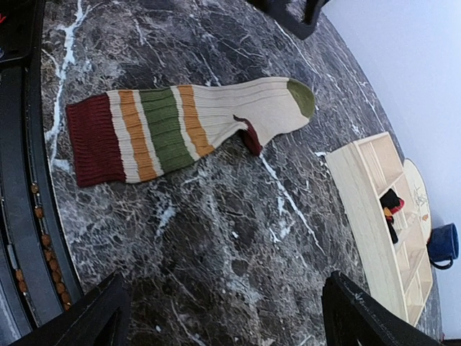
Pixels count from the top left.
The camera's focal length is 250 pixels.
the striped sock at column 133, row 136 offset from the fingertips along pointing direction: 12.6 centimetres
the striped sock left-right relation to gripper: left
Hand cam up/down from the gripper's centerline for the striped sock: up
